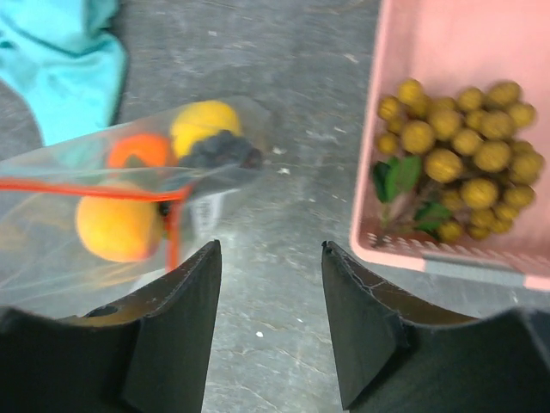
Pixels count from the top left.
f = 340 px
(1) how far forward along the gripper's pointing direction is the bag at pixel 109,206 relative to the finger tips
Solution: ~0.119 meters.
(2) What's the camera's distance to the pink basket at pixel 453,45?
Solution: ~0.340 meters.
(3) how far ahead along the gripper direction is the lemon at pixel 201,120
Solution: ~0.192 meters.
(4) Is the pink basket left or right of the gripper, and by how much?
Solution: Right: 0.185 meters.
(5) Sighting down the gripper, is the lemon at pixel 201,120 within 0.05 meters of that line? (Y/N)
Solution: N.
(6) I need to line up with the bag. How far sideways?
Solution: Left: 0.154 meters.
